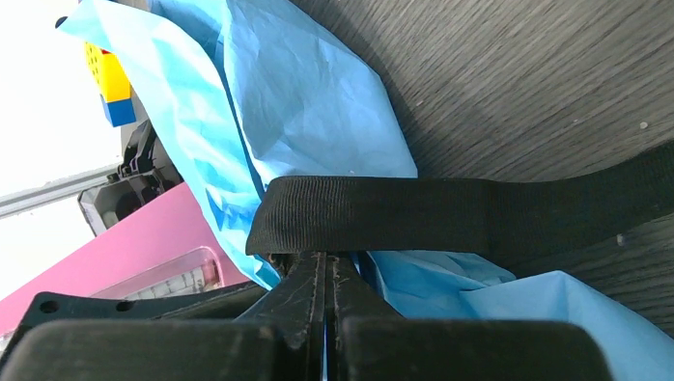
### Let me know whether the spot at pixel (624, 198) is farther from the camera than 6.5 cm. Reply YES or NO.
YES.

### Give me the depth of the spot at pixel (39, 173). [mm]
745 mm.

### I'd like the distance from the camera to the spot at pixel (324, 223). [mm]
134 mm.

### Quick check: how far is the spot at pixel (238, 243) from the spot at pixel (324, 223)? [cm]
6.1 cm.

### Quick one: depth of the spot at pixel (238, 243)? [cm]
17.9 cm.

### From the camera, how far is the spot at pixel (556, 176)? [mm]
146 mm.

